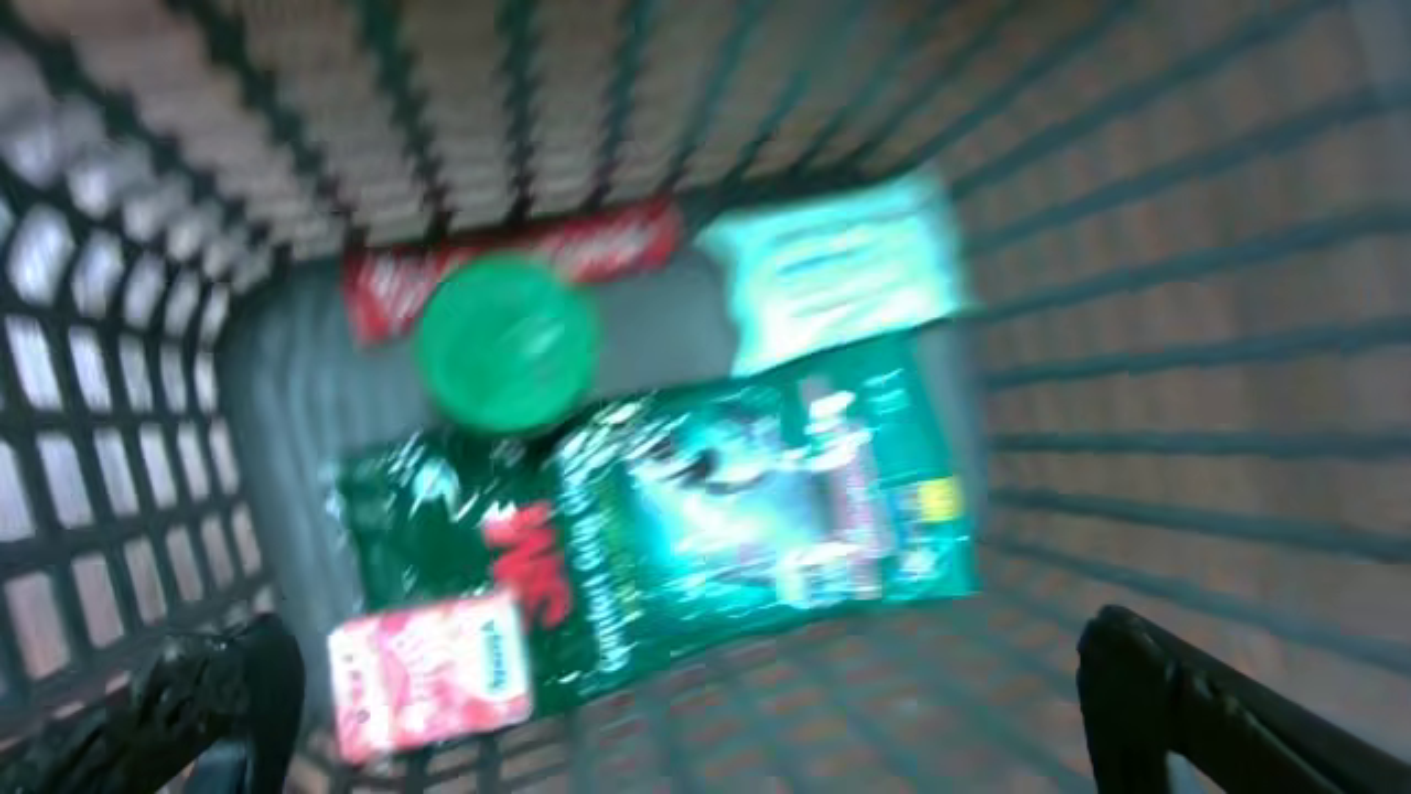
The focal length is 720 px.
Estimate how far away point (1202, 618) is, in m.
0.27
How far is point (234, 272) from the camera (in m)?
0.28
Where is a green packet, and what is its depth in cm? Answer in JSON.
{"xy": [733, 510], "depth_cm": 34.5}
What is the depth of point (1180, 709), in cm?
7.1
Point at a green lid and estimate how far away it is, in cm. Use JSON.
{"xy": [508, 329], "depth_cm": 25.9}
